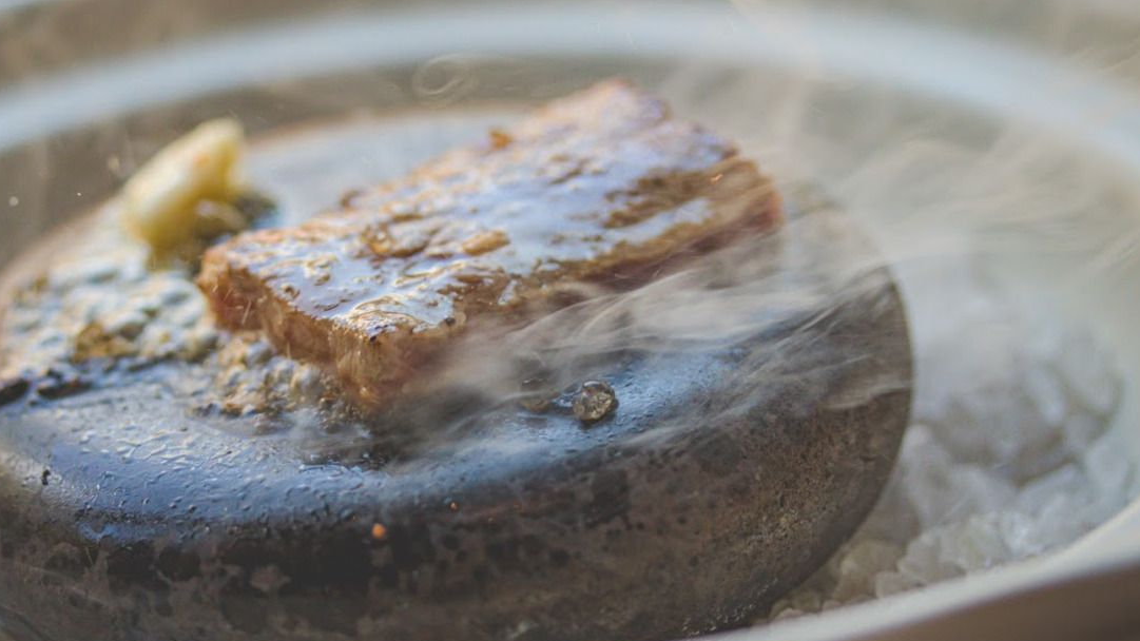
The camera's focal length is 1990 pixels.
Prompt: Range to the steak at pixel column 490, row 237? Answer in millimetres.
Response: 194 mm

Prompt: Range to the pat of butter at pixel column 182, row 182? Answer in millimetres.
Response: 224 mm

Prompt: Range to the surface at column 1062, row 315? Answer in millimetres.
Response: 238 mm

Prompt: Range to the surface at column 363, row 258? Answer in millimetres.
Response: 195 mm

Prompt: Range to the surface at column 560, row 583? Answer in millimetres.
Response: 178 mm

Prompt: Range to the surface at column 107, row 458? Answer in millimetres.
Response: 190 mm

